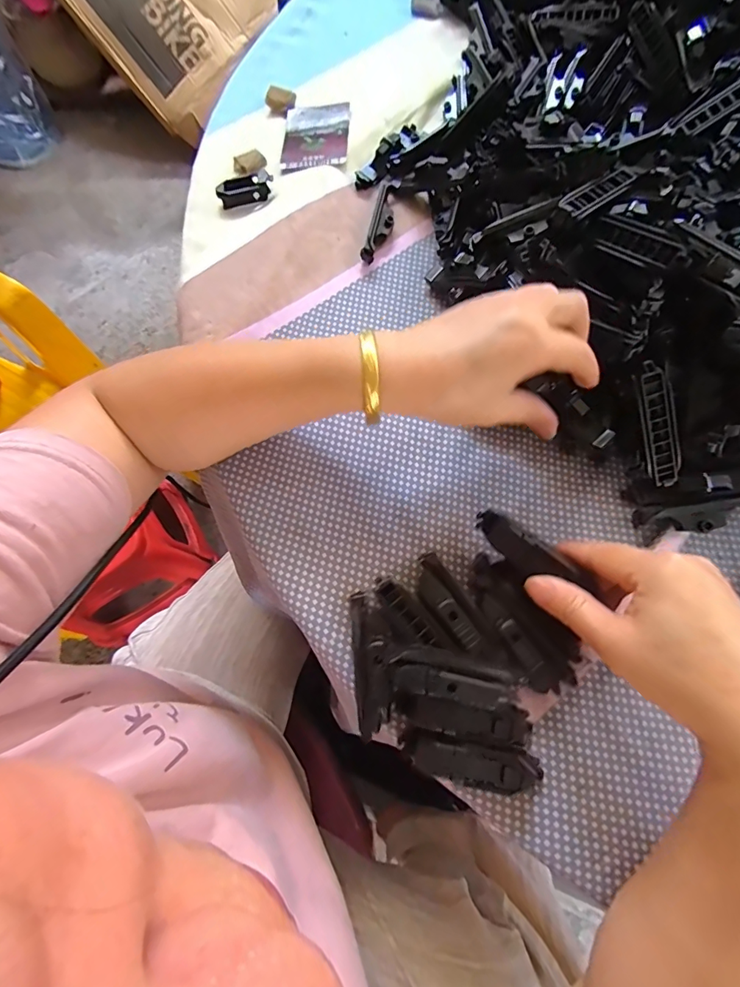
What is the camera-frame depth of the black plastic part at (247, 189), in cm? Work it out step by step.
Edges: (216, 194), (272, 179)
Physical size across the line of sight ~ 5.0 cm
Size in pixels = sqrt((272 - 216)**2 + (194 - 179)**2) = 58 px
Focal length ~ 430 px
Distance from the camera = focal length * physical size / size in pixels = 430 * 5.0 / 58 = 37.1 cm
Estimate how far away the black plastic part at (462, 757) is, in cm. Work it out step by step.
Edges: (401, 750), (543, 778)
Physical size across the line of sight ~ 8.1 cm
Size in pixels = sqrt((543 - 401)**2 + (778 - 750)**2) = 145 px
Distance from the camera = focal length * physical size / size in pixels = 430 * 8.1 / 145 = 24.0 cm
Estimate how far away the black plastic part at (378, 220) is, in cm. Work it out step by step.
Edges: (391, 185), (368, 266)
Physical size across the line of sight ~ 7.0 cm
Size in pixels = sqrt((391 - 368)**2 + (266 - 185)**2) = 84 px
Distance from the camera = focal length * physical size / size in pixels = 430 * 7.0 / 84 = 35.8 cm
